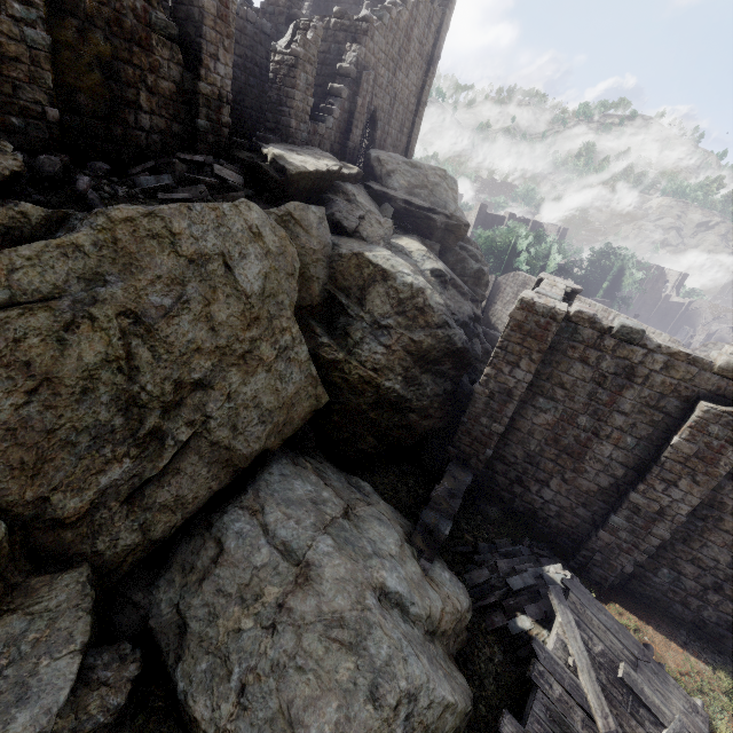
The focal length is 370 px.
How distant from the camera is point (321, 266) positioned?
38.1 ft

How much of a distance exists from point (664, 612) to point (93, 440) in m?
16.1

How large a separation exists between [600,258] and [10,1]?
192ft

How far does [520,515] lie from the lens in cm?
1230

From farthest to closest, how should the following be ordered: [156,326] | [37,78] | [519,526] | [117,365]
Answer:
[519,526]
[37,78]
[156,326]
[117,365]

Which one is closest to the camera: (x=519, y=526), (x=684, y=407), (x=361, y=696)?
(x=361, y=696)

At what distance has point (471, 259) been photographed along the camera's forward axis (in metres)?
21.4

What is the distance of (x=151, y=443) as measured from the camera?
720 centimetres

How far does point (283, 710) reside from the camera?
5.62m

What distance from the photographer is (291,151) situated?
13703 millimetres

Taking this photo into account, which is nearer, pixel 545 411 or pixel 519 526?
pixel 545 411

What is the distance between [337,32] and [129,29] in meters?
13.0

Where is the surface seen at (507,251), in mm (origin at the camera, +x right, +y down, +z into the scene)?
(16354, -13308, 42375)

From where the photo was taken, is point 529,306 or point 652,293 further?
point 652,293

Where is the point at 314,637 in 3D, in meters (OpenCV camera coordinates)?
(-0.90, 4.69, 6.35)

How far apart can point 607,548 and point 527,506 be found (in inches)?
95.0

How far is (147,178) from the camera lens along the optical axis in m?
9.82

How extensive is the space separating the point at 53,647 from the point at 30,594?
33.9 inches

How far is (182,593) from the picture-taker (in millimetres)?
7160

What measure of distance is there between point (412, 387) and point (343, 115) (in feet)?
49.2

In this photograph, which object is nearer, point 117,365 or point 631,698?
point 117,365

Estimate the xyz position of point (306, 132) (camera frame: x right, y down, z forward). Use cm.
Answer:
(-264, -1028, 1609)

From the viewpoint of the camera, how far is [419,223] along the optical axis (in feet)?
62.9
